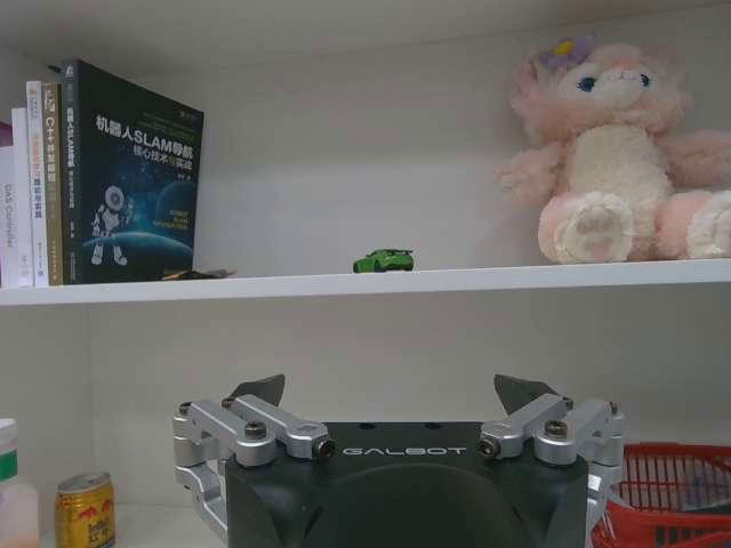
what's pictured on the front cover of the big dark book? it shows a white robot figure against a blue, space-like background with planets.
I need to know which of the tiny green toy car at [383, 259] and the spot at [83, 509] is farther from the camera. the spot at [83, 509]
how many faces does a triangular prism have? five faces
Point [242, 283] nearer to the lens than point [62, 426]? yes
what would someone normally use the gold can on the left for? it normally holds a drink that you sip straight from it.
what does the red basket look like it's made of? plastic
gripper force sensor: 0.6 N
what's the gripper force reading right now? 0.6 N
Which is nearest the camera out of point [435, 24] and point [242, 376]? point [435, 24]
